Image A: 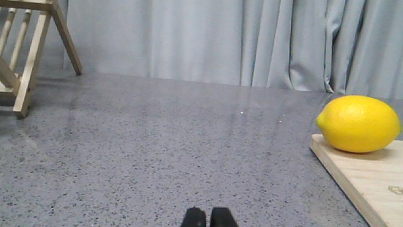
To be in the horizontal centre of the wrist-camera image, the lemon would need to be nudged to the left.
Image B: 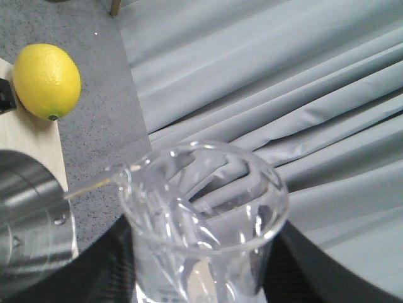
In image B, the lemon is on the left.
